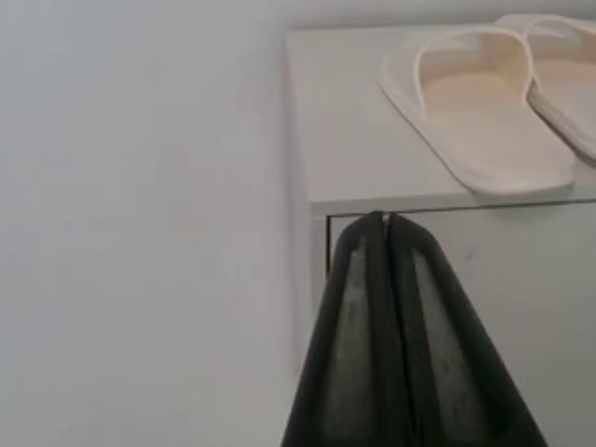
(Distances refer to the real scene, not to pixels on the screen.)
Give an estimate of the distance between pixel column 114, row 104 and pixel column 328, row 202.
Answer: 11.1 inches.
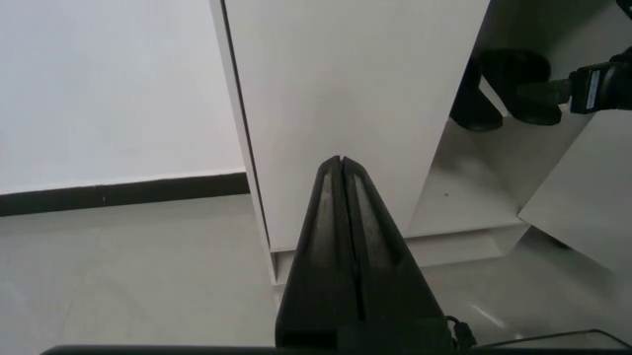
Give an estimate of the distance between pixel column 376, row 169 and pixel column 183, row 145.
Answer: 14.0 inches.
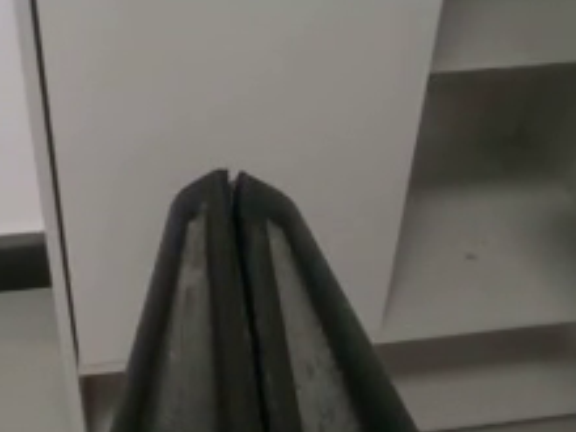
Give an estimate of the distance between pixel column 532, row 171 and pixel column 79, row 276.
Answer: 15.8 inches.
